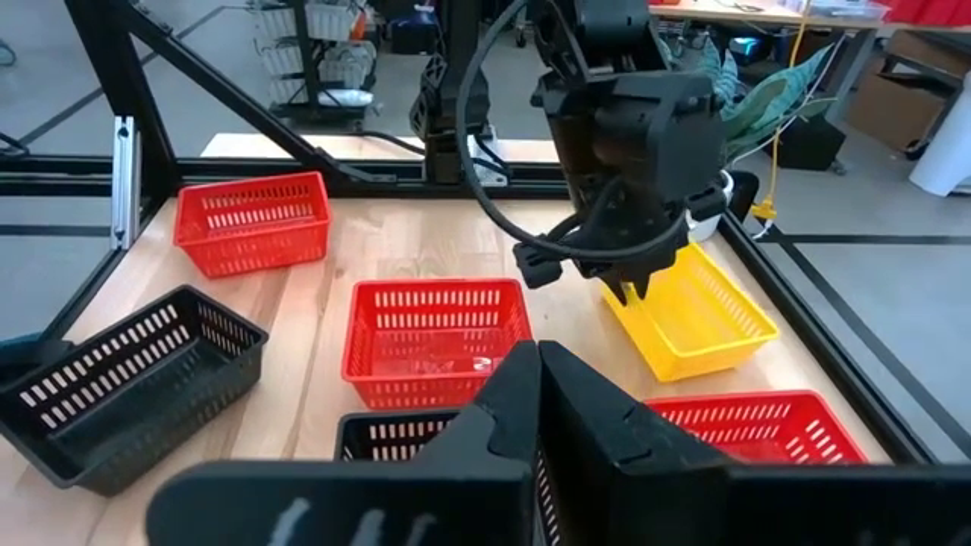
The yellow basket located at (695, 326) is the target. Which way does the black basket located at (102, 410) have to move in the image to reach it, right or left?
Right.
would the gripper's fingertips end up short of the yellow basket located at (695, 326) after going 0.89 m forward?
No.
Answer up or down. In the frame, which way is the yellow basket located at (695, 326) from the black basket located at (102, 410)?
Up.
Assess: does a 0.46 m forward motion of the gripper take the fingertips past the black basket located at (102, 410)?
Yes.
